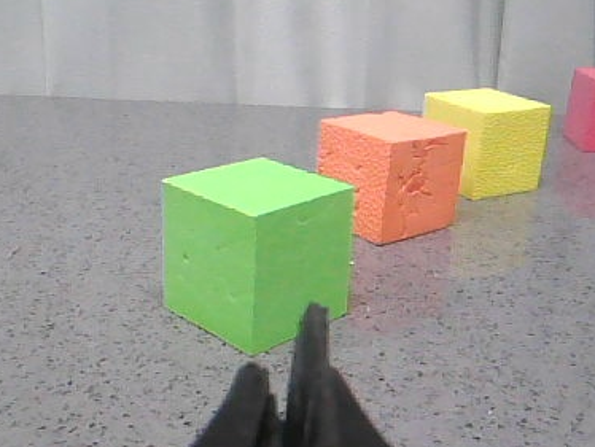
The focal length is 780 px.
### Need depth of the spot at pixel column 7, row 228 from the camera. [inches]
Its depth is about 17 inches.

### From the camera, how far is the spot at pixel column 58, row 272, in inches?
Looks like 15 inches.

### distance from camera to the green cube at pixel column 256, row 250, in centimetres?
30 centimetres or so.

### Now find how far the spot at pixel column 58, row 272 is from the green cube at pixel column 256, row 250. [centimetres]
It's about 13 centimetres.

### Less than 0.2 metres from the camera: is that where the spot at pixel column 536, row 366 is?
nope

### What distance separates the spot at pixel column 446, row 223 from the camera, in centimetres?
47 centimetres or so.

